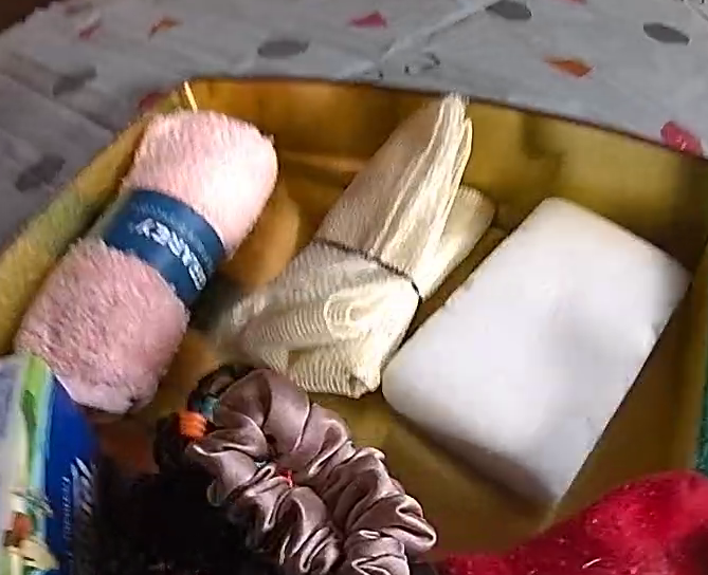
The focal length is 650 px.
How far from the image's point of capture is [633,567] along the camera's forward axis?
117 millimetres

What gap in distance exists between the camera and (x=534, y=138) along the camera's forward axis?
211 millimetres

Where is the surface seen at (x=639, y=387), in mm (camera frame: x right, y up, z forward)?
(82, -26, 172)

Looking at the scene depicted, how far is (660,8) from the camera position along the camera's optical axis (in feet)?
1.25

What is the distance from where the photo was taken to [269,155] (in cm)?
23.5

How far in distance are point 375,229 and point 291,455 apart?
0.09 meters

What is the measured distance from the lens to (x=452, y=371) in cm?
16.9

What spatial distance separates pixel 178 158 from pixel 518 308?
12.3 cm

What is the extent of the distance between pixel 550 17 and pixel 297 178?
8.69 inches

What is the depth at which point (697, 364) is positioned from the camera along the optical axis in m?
0.16

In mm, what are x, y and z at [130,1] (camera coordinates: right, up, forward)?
(-170, 233, 459)

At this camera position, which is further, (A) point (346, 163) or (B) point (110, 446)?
(A) point (346, 163)

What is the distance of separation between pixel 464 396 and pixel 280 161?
138 millimetres

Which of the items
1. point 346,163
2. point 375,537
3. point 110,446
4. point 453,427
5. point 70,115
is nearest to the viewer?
point 375,537

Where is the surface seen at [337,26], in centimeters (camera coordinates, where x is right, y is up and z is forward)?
(-0.9, 16.0, 37.4)

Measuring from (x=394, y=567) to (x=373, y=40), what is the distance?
0.32 m

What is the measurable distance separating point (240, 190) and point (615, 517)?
0.517ft

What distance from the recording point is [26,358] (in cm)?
15.0

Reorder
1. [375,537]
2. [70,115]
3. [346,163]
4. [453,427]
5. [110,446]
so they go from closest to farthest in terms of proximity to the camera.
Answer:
[375,537] → [453,427] → [110,446] → [346,163] → [70,115]

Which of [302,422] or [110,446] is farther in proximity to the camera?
[110,446]

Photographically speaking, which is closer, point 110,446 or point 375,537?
point 375,537

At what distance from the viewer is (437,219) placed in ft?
0.64

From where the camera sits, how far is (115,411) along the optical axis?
0.586ft
